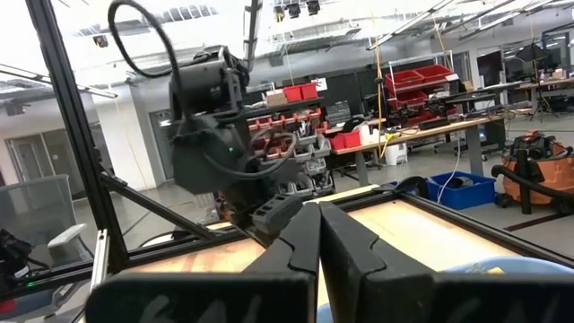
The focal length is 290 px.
1. The point at [336, 237] is how far from the camera? Answer in a sentence.
The depth is 7.5 centimeters.
2. What's the range from the camera to the point at [270, 305]? Tell me briefly.
3.5 centimeters.
3. What's the depth of the point at [491, 72] in this frame? Tell me briefly.
Maybe 416.5 centimeters.
4. Tell me whether the point at [369, 26] is closer to the camera than the point at [456, 266].
Nope.
5. Depth reading at the point at [25, 104]? Answer in a sentence.
It's about 419.6 centimeters away.
6. Estimate depth: the point at [61, 65]. Tell me briefly.
Close to 59.7 centimeters.
7. Find the distance between the point at [369, 26] and the point at [270, 305]. Tell me briefly.
Straight line: 514.8 centimeters.
